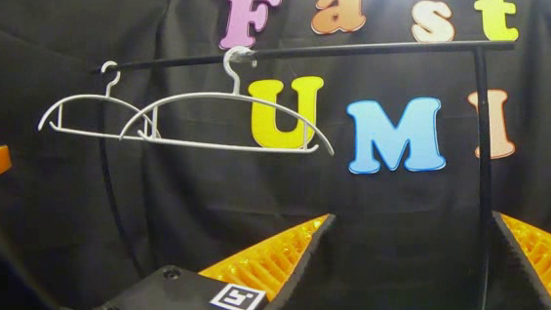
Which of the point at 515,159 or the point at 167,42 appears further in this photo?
the point at 167,42

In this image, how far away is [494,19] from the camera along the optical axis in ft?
2.926

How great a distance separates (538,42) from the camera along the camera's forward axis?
0.795 meters

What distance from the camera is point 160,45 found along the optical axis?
137.5 cm

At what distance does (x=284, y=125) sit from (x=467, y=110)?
0.666 m

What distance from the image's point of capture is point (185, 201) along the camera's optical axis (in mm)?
1220

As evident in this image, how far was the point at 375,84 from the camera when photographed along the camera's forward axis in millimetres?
1043

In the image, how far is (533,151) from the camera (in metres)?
0.812

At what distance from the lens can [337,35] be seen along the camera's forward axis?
1.115 meters

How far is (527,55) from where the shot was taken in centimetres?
83.8

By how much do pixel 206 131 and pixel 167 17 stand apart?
71.5cm

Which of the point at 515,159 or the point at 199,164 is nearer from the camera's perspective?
the point at 515,159

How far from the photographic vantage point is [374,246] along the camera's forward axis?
1.000 meters

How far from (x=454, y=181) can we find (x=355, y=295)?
23.35 inches

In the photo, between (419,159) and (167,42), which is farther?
(167,42)

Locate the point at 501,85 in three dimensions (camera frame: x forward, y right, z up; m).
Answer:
(0.882, 0.810, 0.269)

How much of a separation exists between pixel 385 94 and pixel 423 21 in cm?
38.4

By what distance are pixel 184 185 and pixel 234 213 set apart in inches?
9.50

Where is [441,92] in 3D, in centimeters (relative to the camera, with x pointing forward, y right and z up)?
(95.9, 57.9, 24.5)

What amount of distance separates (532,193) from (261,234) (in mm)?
973

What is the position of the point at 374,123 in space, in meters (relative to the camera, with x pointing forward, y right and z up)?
(1.032, 0.343, 0.123)
